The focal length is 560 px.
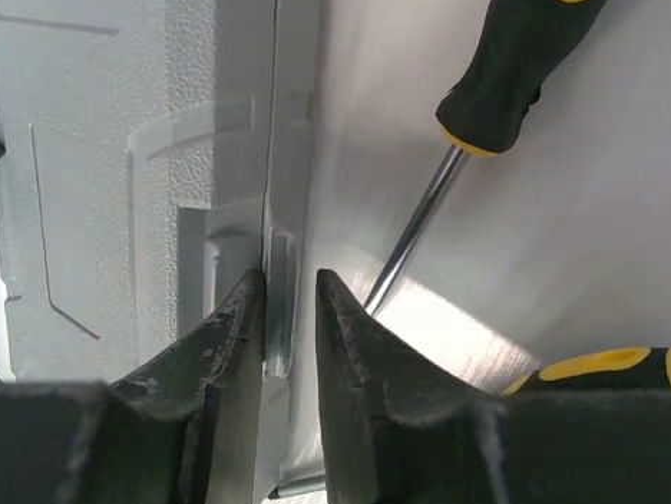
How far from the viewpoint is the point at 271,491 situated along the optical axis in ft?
0.688

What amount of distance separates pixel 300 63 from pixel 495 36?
52 mm

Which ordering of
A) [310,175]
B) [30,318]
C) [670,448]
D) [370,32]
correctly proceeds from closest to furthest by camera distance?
[670,448]
[370,32]
[310,175]
[30,318]

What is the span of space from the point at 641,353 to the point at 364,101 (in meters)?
0.086

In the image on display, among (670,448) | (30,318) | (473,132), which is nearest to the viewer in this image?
(670,448)

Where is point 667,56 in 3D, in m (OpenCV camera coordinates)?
(0.063, -0.037, 0.108)

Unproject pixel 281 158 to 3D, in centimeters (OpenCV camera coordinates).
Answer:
(-1.4, -2.5, 14.6)

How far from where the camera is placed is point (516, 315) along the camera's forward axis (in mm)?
141

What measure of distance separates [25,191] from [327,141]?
4.01 inches

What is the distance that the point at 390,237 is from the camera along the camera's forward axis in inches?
6.10

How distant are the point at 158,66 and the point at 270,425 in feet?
0.382

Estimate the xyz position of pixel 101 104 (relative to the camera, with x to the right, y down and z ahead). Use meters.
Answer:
(-0.060, -0.038, 0.138)

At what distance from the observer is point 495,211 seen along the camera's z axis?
0.136 metres

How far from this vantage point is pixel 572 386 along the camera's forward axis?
11.4 centimetres

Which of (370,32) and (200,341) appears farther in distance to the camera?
(370,32)

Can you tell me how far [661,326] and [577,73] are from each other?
5.6 centimetres

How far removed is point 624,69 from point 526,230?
0.040 m

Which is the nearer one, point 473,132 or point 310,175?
point 473,132

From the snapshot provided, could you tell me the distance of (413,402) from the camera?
0.069 meters

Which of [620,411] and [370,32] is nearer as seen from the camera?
[620,411]

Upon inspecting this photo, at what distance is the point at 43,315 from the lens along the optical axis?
0.626 feet

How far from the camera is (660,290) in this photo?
4.76 inches

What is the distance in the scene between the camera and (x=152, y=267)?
145mm
